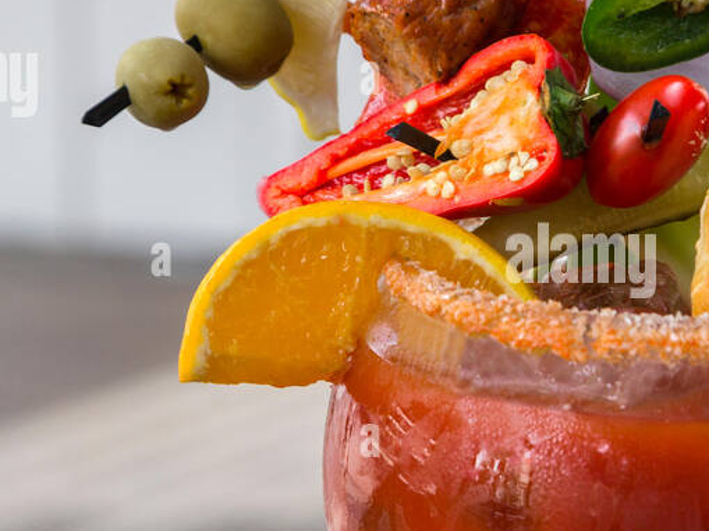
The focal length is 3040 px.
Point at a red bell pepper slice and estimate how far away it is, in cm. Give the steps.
Location: (457, 141)
Edge pixels: (259, 198), (581, 102)
Size in pixels = sqrt((581 - 259)**2 + (198 - 102)**2) = 336 px
Real size ~ 6.5 cm
Depth = focal length * real size / size in pixels = 3040 * 6.5 / 336 = 58.8 cm
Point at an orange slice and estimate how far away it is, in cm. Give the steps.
Location: (319, 287)
Edge pixels: (180, 350), (470, 233)
Size in pixels = sqrt((470 - 180)**2 + (350 - 233)**2) = 313 px
Real size ~ 6.0 cm
Depth = focal length * real size / size in pixels = 3040 * 6.0 / 313 = 58.3 cm
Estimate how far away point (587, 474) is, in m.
0.563
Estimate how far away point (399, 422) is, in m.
0.589
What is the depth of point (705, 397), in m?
0.560
